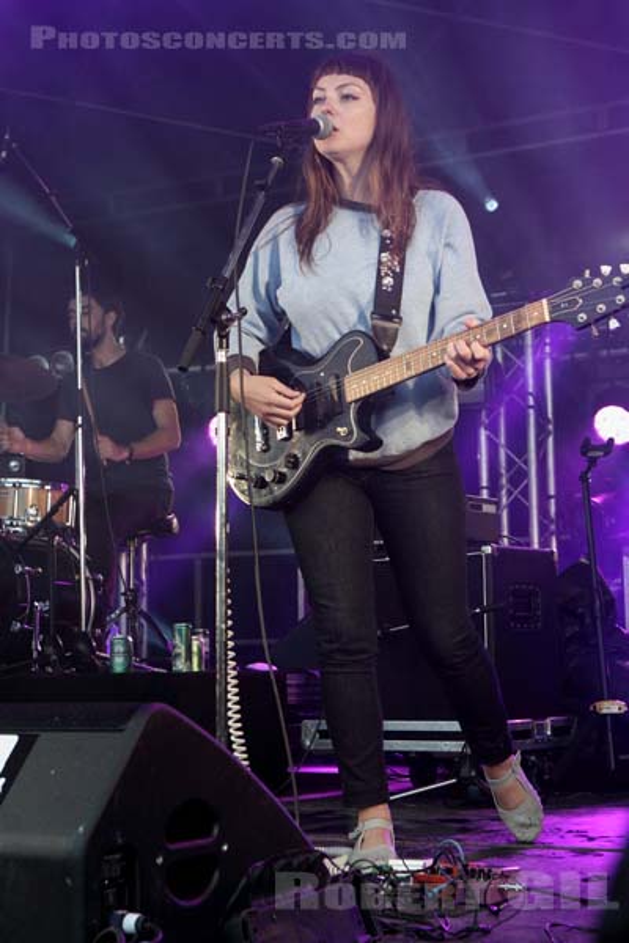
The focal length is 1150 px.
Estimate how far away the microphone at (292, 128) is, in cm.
300.6
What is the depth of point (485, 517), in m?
4.95
